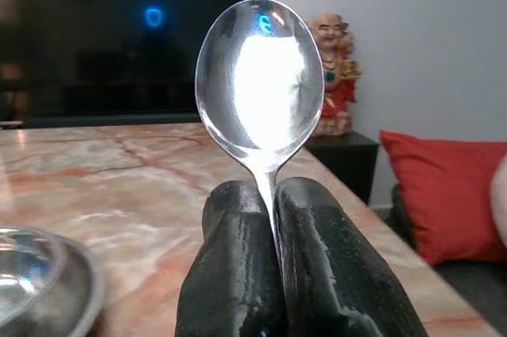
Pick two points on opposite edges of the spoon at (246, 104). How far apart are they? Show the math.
Real size ≈ 4.1 cm
Edges: (195, 84), (313, 131)
Apparent size = sqrt((313 - 195)^2 + (131 - 84)^2) = 127 px
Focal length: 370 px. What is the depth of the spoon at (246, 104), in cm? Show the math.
Distance = focal length * real size / apparent size = 370 * 4.1 / 127 = 11.9 cm
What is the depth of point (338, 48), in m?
1.395
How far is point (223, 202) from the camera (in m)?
0.087
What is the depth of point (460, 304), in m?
0.291
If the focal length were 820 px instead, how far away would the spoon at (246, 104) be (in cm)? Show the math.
Distance = focal length * real size / apparent size = 820 * 4.1 / 127 = 26.5 cm
